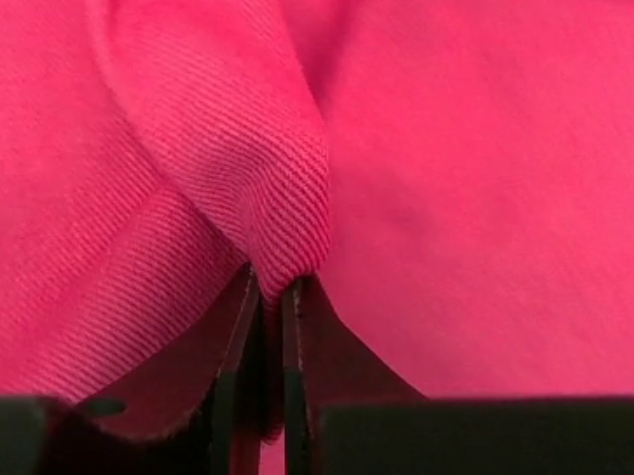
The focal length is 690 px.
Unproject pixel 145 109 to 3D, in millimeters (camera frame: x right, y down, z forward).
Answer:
(-34, -26, 137)

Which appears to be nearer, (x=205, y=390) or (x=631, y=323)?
(x=205, y=390)

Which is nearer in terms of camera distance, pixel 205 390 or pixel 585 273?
pixel 205 390

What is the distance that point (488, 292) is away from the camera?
0.142 m

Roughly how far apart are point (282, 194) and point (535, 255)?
0.054 metres

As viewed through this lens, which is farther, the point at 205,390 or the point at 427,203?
the point at 427,203

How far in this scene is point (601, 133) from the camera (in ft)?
0.471

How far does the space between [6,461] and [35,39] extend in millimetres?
144

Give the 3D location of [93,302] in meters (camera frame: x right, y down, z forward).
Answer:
(-0.047, 0.014, 0.144)

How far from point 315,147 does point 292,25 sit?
1.53 inches

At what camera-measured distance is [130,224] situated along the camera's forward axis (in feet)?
0.487

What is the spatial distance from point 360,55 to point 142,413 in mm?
99

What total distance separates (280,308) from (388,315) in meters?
0.025

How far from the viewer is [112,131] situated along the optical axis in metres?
0.154

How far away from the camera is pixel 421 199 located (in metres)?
0.144

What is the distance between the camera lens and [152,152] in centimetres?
13.9

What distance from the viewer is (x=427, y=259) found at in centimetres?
14.3

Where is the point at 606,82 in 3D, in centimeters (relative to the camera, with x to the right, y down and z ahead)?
(6.1, -3.3, 14.4)

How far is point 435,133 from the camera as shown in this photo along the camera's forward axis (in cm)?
14.7

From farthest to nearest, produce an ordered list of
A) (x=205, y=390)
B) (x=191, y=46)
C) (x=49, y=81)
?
(x=49, y=81), (x=191, y=46), (x=205, y=390)

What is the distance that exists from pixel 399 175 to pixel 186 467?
8.7 cm

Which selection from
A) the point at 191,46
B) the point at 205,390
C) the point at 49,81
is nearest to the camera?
the point at 205,390

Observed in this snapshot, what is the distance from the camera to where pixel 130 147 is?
152mm
